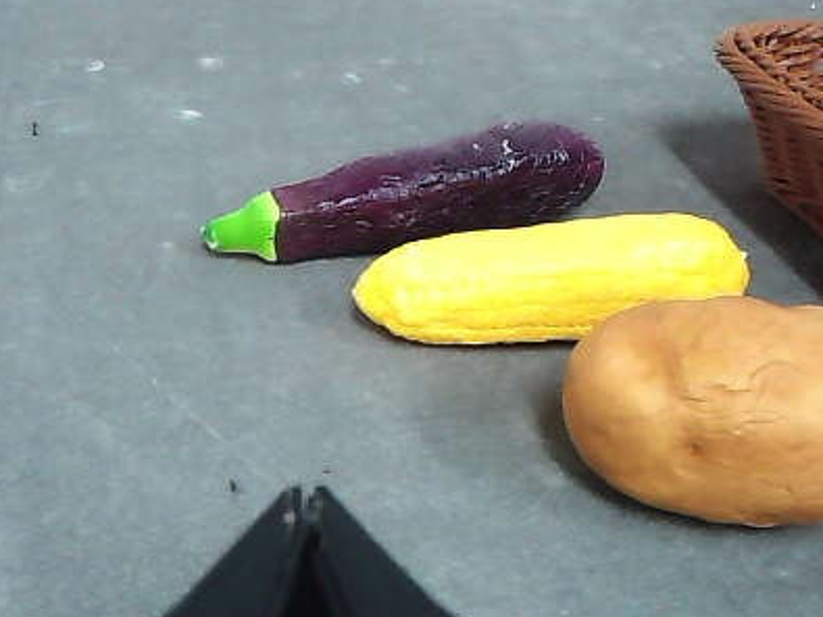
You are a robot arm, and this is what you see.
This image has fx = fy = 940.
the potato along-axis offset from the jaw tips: 10.2 cm
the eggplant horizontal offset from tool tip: right 4.8 cm
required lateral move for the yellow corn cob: right
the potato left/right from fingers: right 11.1 cm
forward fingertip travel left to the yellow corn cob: 18.9 cm
